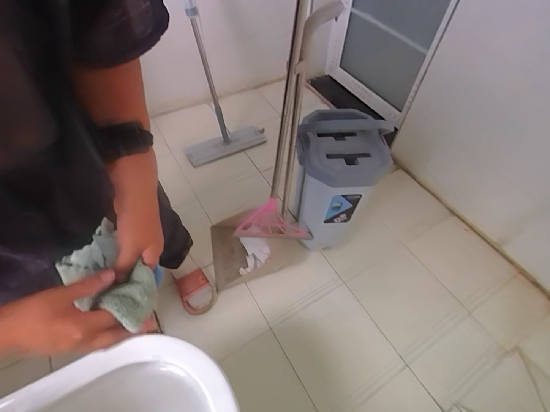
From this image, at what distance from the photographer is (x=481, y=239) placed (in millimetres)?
1097

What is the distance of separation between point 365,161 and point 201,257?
0.667 m

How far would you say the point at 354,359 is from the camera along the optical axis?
91.2cm

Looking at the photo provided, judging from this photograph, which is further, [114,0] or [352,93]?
[352,93]

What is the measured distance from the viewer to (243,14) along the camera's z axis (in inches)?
55.01

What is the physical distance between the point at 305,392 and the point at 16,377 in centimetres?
83.4

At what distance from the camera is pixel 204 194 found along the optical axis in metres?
1.242

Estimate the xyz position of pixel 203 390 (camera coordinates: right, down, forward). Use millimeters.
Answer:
(-121, 314, 498)

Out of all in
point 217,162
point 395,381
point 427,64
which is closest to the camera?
point 395,381

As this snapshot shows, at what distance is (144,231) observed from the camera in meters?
0.357

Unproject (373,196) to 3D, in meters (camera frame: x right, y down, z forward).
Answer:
(0.429, -0.041, 1.272)

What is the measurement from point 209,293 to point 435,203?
0.961 metres

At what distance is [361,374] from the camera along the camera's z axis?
2.917 ft

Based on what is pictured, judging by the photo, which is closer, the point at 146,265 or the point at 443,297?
the point at 146,265

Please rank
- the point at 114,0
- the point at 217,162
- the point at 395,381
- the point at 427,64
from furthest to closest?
the point at 217,162
the point at 427,64
the point at 395,381
the point at 114,0

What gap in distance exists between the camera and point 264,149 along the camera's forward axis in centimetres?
142.4

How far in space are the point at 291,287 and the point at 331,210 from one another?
0.338 m

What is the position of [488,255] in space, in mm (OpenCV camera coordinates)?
(796, 183, 1087)

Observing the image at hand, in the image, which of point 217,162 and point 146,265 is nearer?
point 146,265

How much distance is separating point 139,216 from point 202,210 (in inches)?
33.11

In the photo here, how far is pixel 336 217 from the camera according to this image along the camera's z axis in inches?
35.47

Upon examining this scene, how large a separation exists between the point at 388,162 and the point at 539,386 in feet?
2.685

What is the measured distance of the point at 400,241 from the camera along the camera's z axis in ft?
3.670
